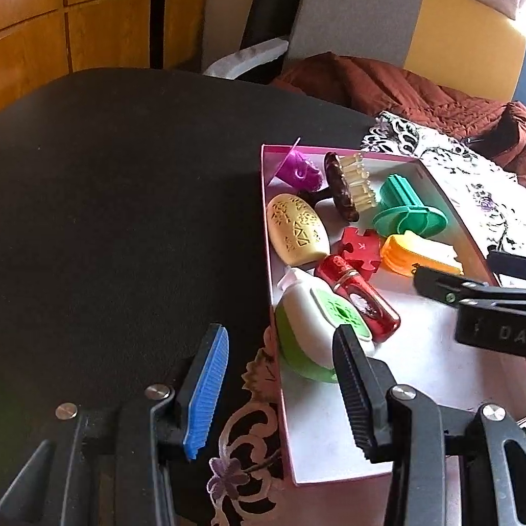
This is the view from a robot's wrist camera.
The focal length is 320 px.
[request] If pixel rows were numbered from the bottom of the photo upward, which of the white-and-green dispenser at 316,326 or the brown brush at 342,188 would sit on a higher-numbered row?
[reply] The brown brush
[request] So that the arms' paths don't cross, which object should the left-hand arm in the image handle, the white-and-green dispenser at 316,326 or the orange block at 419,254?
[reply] The white-and-green dispenser
